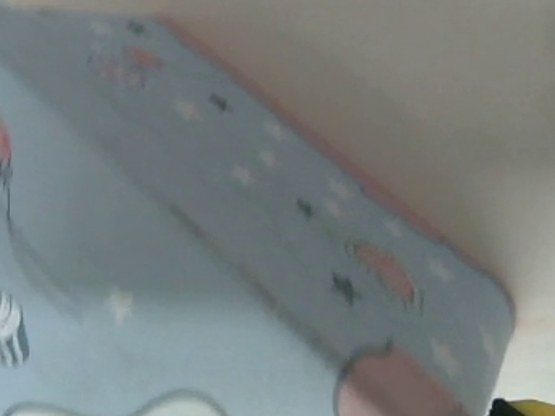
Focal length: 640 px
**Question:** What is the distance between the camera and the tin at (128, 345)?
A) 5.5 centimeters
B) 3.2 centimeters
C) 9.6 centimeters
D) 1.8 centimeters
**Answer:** C)

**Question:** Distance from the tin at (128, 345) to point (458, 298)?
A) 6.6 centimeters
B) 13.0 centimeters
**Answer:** A)

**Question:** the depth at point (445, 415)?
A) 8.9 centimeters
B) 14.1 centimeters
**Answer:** A)

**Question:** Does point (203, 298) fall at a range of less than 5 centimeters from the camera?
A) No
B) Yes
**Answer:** A)

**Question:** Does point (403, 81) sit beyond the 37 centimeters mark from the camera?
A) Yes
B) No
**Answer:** B)

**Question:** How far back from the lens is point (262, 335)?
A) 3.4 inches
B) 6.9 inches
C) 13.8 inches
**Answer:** A)

